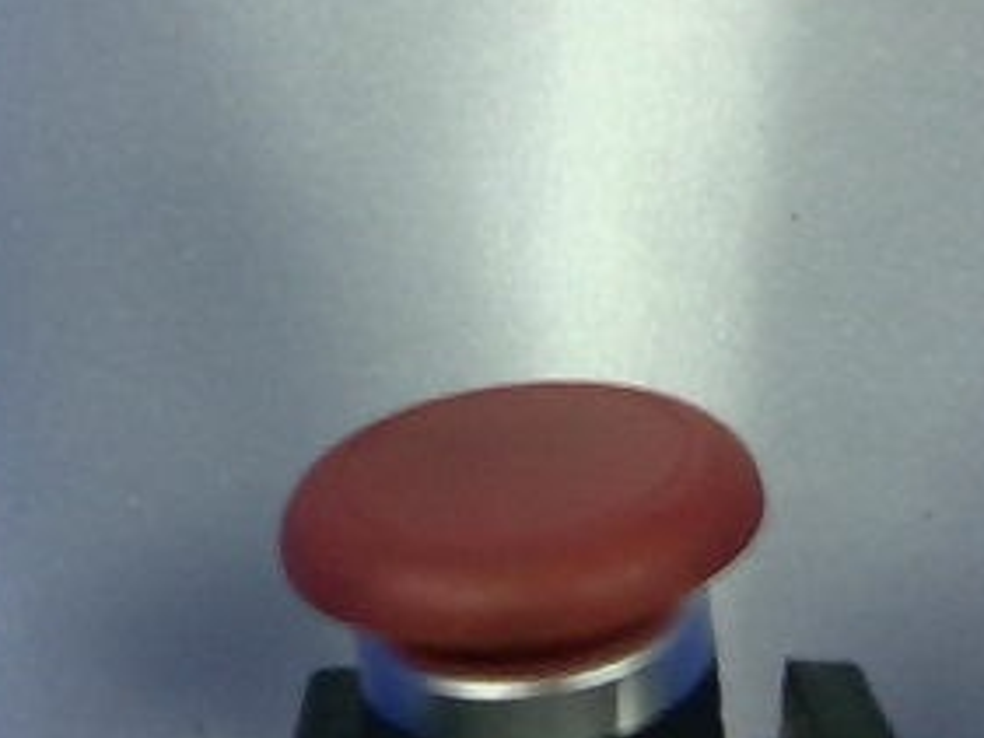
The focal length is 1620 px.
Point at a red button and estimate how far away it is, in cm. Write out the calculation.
Pixel: (506, 529)
Edges: (290, 572), (758, 484)
Size in pixels = sqrt((758 - 290)^2 + (572 - 484)^2) = 476 px
Physical size: about 4.1 cm
Distance from the camera = focal length * physical size / size in pixels = 1620 * 4.1 / 476 = 14.0 cm
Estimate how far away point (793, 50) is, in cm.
17.4
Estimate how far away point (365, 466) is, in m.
0.14
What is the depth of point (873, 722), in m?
0.14
